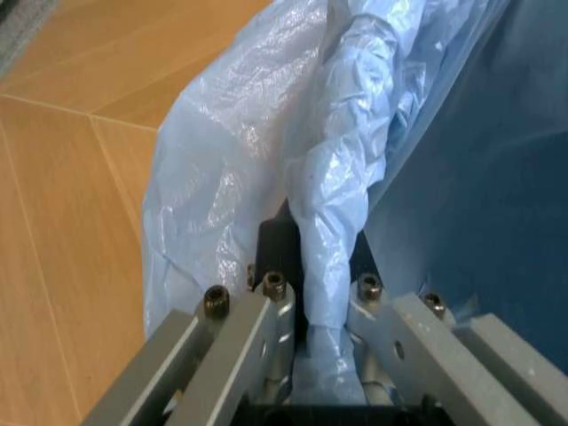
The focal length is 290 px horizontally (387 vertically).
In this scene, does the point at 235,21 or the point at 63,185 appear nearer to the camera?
the point at 63,185

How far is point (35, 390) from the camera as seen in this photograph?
1.192ft

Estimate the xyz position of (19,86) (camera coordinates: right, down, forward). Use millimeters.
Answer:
(-506, -185, 548)

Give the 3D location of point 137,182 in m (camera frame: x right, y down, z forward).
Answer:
(-0.251, -0.042, 0.496)

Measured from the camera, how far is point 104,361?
387 mm

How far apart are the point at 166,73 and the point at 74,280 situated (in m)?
0.36

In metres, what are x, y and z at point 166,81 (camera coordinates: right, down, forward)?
(-0.242, -0.210, 0.601)

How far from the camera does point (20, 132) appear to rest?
50.7cm

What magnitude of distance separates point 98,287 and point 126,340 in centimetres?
7.7

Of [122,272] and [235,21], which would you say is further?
[235,21]

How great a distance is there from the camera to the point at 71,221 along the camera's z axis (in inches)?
17.74

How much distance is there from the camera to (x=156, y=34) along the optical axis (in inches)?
25.95

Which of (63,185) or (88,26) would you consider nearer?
(63,185)

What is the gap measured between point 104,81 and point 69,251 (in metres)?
0.29

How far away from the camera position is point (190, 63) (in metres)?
0.63

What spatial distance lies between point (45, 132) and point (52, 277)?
223mm

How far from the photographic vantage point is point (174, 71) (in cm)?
61.6

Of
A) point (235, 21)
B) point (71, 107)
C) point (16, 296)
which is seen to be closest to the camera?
point (16, 296)

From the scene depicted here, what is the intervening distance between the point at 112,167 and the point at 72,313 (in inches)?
7.61

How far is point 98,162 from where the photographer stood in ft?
1.64

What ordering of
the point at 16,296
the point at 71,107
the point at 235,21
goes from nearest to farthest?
1. the point at 16,296
2. the point at 71,107
3. the point at 235,21

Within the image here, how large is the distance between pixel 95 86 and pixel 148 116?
0.13 meters

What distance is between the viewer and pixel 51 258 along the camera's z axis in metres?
0.42
